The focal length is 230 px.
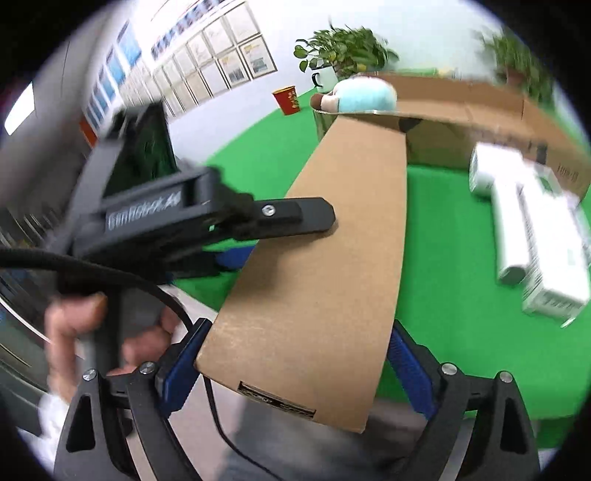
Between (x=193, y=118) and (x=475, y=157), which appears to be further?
(x=193, y=118)

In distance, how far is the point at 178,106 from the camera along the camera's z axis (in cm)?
173.3

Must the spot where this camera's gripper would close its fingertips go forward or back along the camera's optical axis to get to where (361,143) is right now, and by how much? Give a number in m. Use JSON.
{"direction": "forward", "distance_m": 0.047}

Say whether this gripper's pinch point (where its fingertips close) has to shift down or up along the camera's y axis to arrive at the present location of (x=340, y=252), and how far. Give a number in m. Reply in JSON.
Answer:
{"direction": "up", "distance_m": 0.038}

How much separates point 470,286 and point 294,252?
0.491 ft

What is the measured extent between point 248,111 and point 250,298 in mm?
1885

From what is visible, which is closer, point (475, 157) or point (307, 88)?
point (475, 157)

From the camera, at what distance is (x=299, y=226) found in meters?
0.112

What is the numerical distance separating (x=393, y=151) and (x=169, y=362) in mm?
215

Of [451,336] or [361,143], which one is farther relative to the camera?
[361,143]

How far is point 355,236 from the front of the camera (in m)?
0.122

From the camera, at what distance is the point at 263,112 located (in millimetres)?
1490

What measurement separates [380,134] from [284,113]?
512mm

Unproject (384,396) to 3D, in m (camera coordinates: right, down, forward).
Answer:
(0.059, 0.096, 0.124)

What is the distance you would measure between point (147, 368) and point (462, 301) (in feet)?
0.669

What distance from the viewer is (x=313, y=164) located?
0.509 feet

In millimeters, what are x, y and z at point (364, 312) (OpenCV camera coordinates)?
(31, 26, 100)

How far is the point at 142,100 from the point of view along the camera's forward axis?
1.789 meters

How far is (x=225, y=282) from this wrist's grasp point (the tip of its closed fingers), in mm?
123

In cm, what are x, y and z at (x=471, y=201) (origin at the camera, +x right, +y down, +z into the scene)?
(20.2, -6.3, 20.2)

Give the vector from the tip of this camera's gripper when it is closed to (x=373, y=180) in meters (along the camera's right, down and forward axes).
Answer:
(0.053, -0.089, 0.019)

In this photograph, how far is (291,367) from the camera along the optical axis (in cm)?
8.7

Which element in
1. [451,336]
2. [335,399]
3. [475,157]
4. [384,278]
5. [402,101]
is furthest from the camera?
[402,101]

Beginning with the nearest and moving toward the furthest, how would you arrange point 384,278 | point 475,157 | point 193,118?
point 384,278 < point 475,157 < point 193,118

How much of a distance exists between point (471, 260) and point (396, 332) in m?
0.130

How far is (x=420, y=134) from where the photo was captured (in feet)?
0.678

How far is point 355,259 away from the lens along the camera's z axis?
0.375 ft
